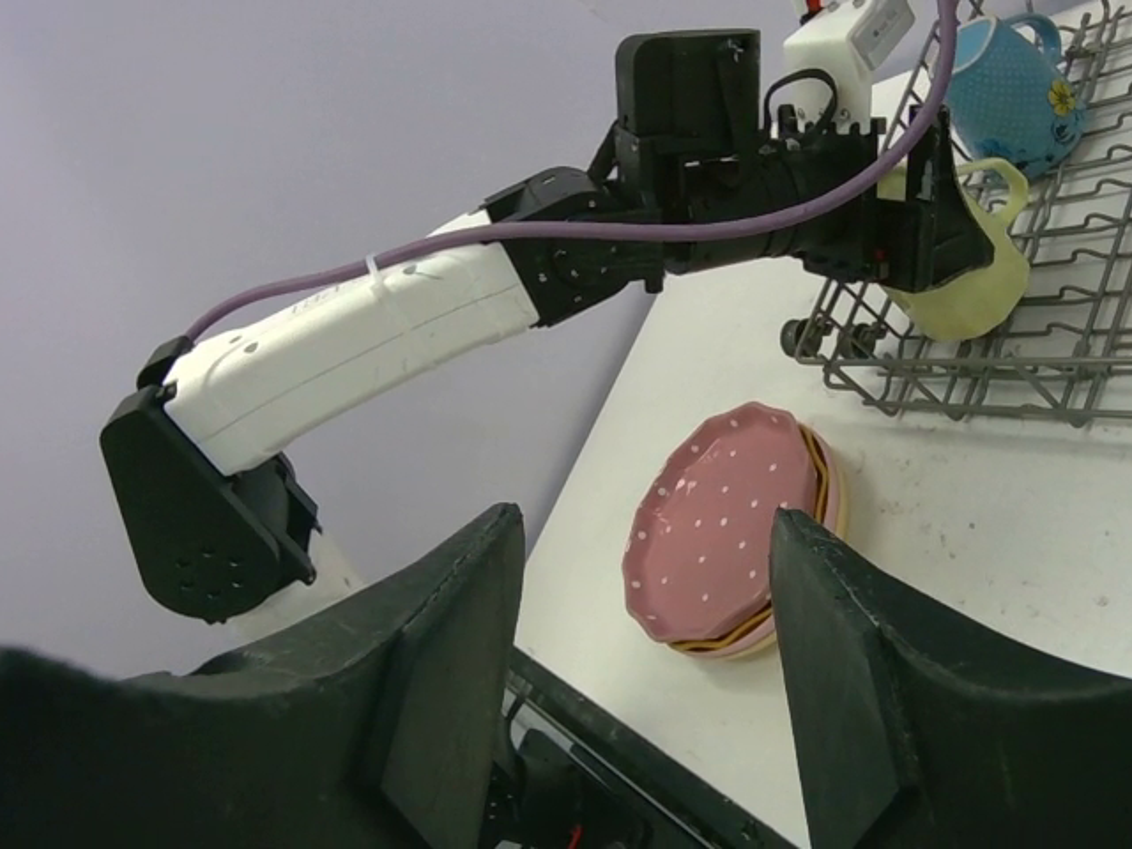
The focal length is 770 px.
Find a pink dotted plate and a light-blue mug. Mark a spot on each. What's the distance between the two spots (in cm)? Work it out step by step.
Pink dotted plate: pixel (740, 473), depth ≈ 60.4 cm
Light-blue mug: pixel (1016, 107), depth ≈ 53.5 cm
Offset across the image ≈ 32.2 cm
Depth offset = 60.4 − 53.5 = 6.9 cm
Distance = √(offset across the image² + depth offset²) = √(32.2² + 6.9²) = 32.9 cm
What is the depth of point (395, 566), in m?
0.83
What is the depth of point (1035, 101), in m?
0.54
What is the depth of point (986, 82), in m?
0.53
